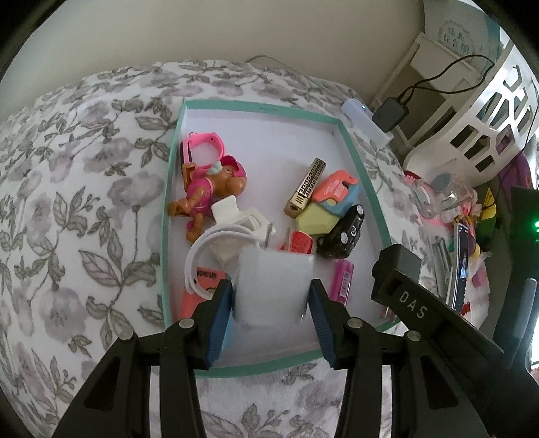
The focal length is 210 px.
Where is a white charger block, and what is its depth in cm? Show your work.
Position in the image: (274, 280)
Endpoints: (267, 326), (278, 251)
Span in pixels = √((278 − 267)² + (326 − 251)²) = 76 px
Physical span ≈ 4.0 cm
Depth = focal length × physical span ÷ span in pixels = 210 × 4.0 ÷ 76 = 11.1 cm
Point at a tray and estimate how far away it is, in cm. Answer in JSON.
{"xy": [276, 142], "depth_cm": 25.0}
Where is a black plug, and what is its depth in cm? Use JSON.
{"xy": [391, 111], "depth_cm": 27.0}
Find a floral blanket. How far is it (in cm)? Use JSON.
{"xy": [101, 199], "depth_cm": 16.8}
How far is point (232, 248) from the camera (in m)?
0.154
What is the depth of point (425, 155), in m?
0.303
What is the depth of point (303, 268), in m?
0.107
